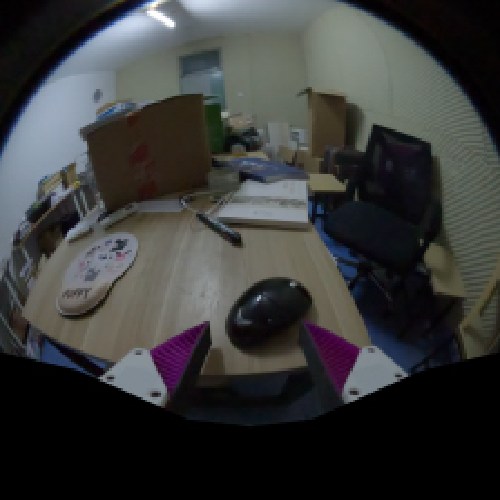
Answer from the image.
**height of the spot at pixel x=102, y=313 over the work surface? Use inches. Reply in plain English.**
Its height is 0.0 inches.

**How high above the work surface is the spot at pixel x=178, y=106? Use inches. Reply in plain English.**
Its height is 10.9 inches.

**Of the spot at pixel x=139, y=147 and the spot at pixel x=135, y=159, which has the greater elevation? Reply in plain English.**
It's the spot at pixel x=139, y=147.

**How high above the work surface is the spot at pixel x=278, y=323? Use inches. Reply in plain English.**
It's 1.1 inches up.

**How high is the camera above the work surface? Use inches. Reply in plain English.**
The camera is at 7.8 inches.

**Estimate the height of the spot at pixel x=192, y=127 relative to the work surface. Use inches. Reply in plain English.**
It's 7.8 inches up.

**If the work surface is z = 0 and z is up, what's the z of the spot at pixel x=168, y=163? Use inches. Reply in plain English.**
It's 4.1 inches up.

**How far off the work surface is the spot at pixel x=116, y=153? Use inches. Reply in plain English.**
It's 7.6 inches up.

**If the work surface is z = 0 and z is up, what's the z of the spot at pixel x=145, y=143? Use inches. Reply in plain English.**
Its height is 7.4 inches.

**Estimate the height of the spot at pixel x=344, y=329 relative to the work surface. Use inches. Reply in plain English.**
It's 0.0 inches up.

